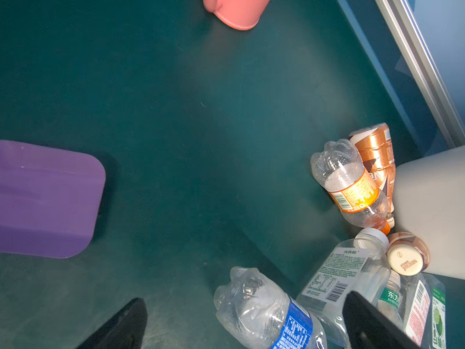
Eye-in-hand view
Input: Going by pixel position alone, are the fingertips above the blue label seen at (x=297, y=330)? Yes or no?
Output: yes
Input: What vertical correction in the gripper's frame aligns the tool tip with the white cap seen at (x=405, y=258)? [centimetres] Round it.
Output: down by 8 centimeters
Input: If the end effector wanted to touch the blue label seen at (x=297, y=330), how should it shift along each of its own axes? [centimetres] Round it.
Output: right by 5 centimeters, down by 9 centimeters, forward by 4 centimeters
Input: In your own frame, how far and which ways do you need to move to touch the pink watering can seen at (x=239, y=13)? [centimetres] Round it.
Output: left by 0 centimeters, up by 16 centimeters, forward by 25 centimeters
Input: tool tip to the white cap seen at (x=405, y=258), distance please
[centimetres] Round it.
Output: 24 centimeters
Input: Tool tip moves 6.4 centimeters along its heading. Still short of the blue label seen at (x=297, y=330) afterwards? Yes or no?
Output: no
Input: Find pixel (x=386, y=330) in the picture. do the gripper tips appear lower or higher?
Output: higher
